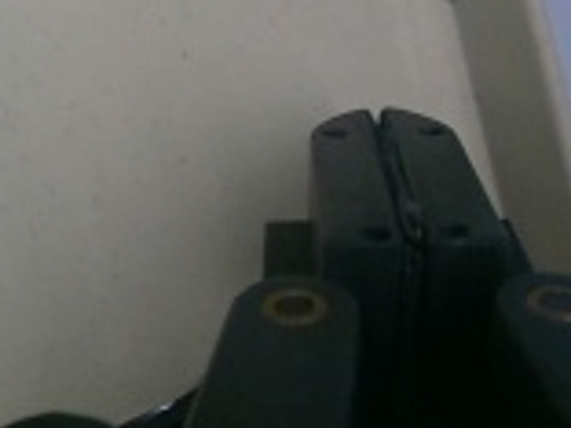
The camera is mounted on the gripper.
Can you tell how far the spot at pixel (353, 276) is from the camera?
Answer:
approx. 3 inches
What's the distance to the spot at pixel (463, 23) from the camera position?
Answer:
approx. 5 inches
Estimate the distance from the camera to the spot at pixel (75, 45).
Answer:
approx. 4 inches
